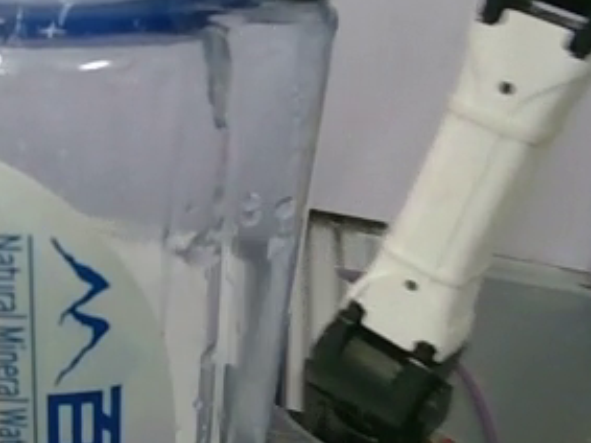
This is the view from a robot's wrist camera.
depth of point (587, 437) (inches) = 29.5
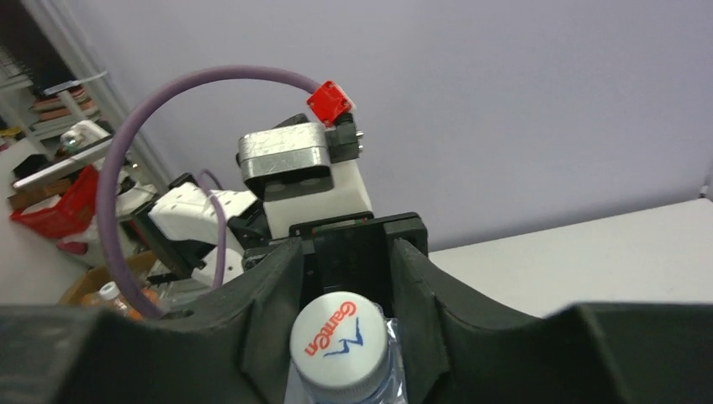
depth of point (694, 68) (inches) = 23.4
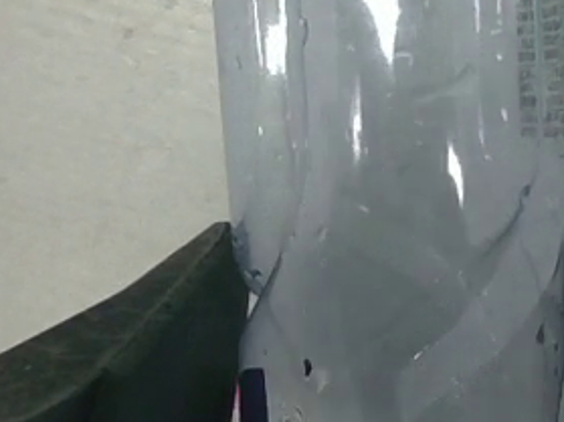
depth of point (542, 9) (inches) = 5.0
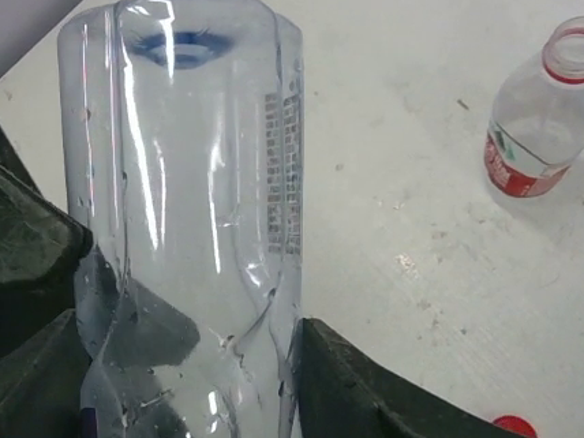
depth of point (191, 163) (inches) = 4.5
